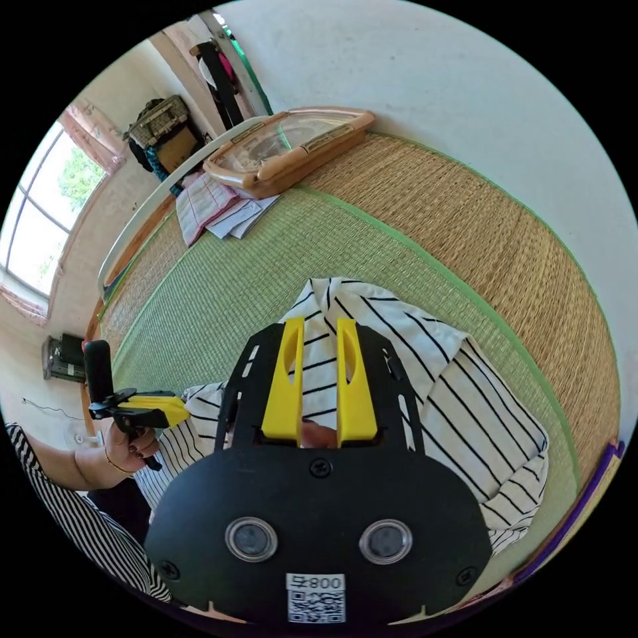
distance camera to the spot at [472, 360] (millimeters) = 193
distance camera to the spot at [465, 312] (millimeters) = 215
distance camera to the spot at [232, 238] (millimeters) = 353
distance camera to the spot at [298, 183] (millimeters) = 353
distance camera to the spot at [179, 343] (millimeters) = 322
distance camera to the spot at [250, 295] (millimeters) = 305
